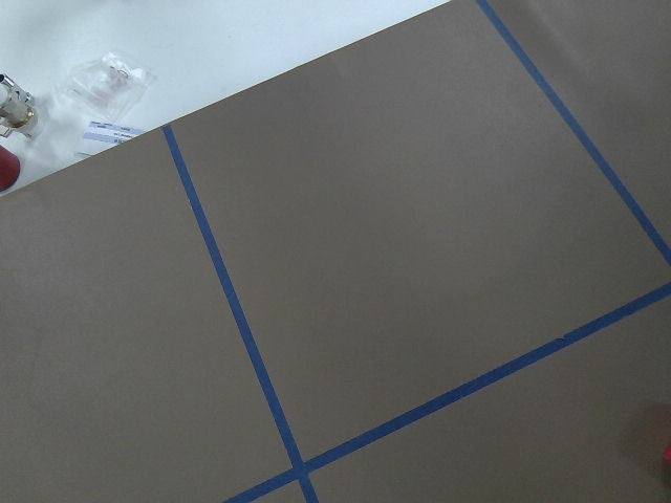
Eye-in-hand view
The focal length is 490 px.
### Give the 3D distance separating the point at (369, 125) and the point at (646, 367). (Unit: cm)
36.2

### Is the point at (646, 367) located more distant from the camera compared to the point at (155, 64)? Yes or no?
no

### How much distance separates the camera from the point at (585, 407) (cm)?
43.5

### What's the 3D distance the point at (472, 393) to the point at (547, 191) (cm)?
22.1

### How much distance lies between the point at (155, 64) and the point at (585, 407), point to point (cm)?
67.2

